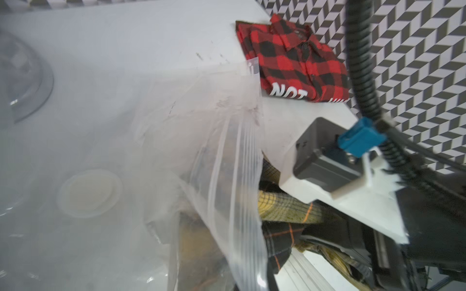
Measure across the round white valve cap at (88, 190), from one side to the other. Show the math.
Real span ≈ 5.8 cm
Edge pixels: (83, 171), (96, 216)
Apparent span = √((96 − 83)² + (216 − 171)²) = 47 px
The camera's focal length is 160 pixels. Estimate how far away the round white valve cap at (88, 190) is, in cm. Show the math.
Depth = focal length × real span / apparent span = 160 × 5.8 / 47 = 19.7 cm
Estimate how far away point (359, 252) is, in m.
0.13
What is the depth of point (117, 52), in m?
0.29
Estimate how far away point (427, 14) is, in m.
0.36
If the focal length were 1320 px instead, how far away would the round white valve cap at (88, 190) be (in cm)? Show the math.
Depth = focal length × real span / apparent span = 1320 × 5.8 / 47 = 162.9 cm
